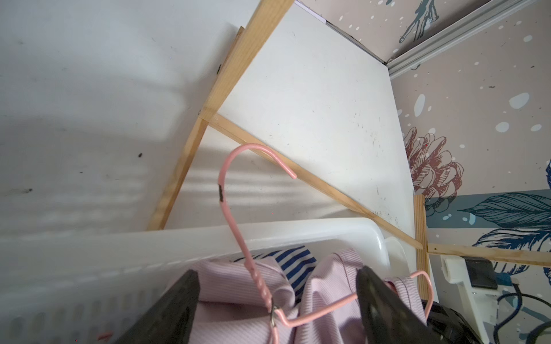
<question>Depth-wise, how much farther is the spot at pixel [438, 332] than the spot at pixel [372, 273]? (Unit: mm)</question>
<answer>152</answer>
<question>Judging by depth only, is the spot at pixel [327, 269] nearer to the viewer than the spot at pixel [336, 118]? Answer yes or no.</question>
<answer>Yes.</answer>
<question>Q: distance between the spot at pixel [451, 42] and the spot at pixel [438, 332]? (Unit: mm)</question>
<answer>692</answer>
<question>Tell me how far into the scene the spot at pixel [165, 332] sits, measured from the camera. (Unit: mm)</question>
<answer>68</answer>
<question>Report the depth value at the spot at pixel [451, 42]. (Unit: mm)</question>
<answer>557</answer>
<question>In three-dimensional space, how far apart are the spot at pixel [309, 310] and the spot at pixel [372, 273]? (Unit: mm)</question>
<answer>77</answer>
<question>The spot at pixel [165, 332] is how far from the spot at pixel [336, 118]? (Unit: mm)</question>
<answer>399</answer>
